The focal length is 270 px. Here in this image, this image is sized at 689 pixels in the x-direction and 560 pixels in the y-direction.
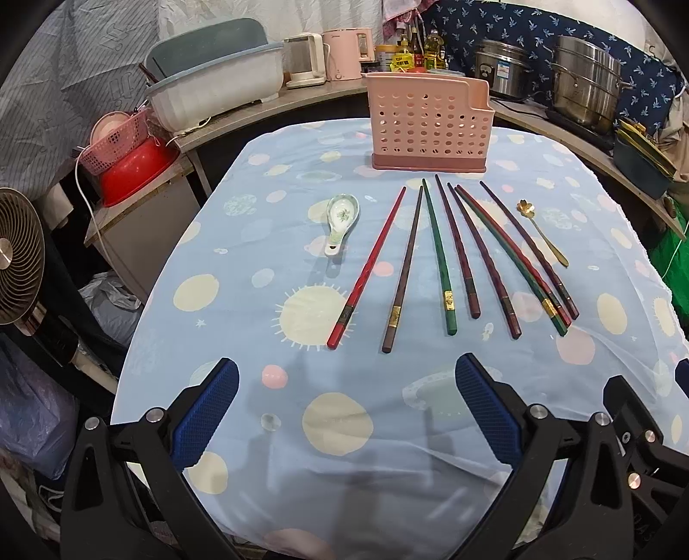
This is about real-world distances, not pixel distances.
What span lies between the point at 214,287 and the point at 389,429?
0.712 ft

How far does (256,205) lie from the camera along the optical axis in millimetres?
351

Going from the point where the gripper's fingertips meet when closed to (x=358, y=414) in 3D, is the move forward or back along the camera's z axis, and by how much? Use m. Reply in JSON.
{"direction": "forward", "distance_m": 0.036}

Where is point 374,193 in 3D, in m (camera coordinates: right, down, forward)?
(0.040, -0.115, 0.338)

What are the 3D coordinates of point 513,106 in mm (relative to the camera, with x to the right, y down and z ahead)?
(636, -653, 685)

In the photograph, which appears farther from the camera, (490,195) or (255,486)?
(490,195)

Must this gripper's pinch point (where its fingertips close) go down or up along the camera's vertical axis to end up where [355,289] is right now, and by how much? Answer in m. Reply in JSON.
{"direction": "up", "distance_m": 0.026}

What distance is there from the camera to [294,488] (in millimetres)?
133

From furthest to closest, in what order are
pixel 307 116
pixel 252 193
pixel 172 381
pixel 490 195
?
pixel 307 116
pixel 252 193
pixel 490 195
pixel 172 381

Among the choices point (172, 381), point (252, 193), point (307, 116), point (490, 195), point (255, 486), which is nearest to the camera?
point (255, 486)

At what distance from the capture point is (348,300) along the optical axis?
0.229 m

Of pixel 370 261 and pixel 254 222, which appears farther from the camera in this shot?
pixel 254 222

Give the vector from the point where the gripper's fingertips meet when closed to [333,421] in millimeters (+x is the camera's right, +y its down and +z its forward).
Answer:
(-8, 63, 34)

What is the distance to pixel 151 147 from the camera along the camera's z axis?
547 mm

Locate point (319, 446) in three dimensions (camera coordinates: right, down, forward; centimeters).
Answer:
(-1.7, 11.2, 15.3)

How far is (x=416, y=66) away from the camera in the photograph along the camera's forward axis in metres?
0.889

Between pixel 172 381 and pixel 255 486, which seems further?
pixel 172 381

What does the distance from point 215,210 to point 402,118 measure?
304 mm

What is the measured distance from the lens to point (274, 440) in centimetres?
15.6

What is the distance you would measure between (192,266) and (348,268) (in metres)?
0.189

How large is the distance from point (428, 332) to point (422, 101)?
297 millimetres

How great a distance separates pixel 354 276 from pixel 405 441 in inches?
5.95

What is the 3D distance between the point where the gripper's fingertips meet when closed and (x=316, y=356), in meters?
0.075

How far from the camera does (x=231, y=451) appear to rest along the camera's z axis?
149 millimetres

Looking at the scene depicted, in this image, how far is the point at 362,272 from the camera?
248mm

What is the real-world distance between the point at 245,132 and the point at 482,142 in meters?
0.564

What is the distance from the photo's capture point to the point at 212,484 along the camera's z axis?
0.131 metres
